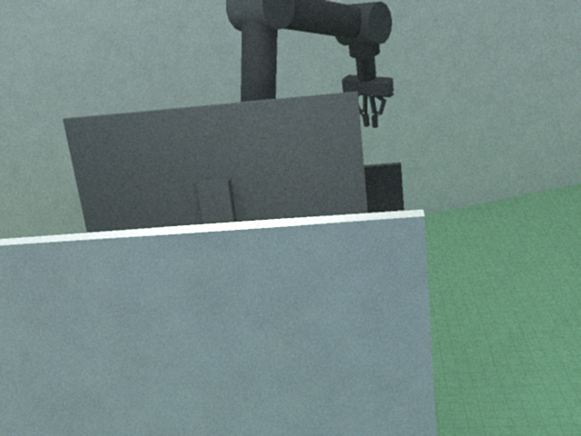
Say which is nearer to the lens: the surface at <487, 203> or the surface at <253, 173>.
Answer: The surface at <253, 173>.
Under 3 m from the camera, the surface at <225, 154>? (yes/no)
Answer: Yes.
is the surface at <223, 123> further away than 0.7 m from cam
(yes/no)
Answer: Yes.
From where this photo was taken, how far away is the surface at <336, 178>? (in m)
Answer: 1.21 m.
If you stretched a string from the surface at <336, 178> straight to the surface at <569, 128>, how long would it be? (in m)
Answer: 3.60 m.
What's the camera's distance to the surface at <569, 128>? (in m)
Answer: 4.38 m.
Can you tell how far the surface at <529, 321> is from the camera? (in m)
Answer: 2.88 m.
